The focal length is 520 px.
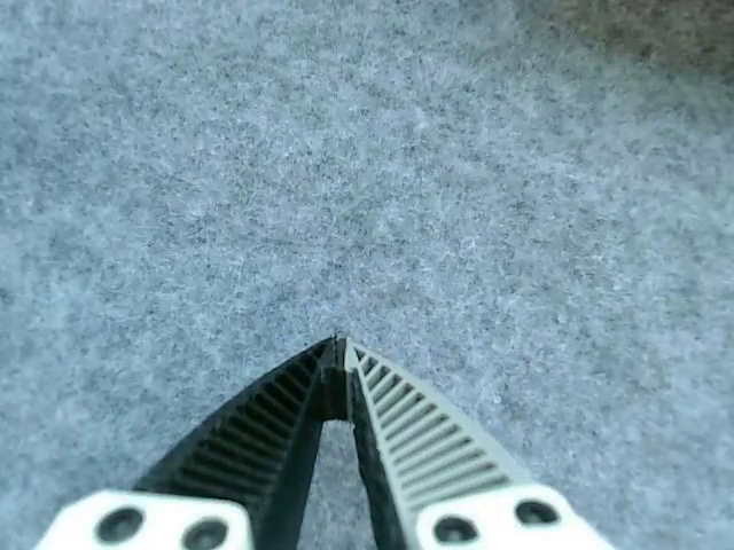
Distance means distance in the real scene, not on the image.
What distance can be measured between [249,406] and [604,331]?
0.09 meters

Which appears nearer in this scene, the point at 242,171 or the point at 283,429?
the point at 283,429

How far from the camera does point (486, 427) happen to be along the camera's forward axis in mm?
127

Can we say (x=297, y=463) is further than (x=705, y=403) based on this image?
No

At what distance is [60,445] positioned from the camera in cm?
12.3

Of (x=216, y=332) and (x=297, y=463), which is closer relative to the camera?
(x=297, y=463)

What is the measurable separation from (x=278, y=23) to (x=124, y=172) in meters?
0.05

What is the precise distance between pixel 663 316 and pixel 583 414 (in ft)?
0.10

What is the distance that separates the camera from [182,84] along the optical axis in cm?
12.9

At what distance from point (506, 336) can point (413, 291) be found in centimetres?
2.5

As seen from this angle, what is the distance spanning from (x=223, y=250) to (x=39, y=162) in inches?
1.94

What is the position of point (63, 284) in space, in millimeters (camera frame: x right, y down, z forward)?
(-71, 4, 125)

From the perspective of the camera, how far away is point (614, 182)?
132 mm

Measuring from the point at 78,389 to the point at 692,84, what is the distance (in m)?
0.17

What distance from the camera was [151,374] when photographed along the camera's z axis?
0.12 meters

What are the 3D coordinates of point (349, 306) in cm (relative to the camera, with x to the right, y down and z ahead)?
(-0.2, 0.9, 12.7)

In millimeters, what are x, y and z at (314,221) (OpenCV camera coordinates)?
(-11, -12, 128)

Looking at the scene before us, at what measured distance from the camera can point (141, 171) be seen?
127 mm

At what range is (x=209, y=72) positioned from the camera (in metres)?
0.13

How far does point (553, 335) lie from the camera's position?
12.9cm

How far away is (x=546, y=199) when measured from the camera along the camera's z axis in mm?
131
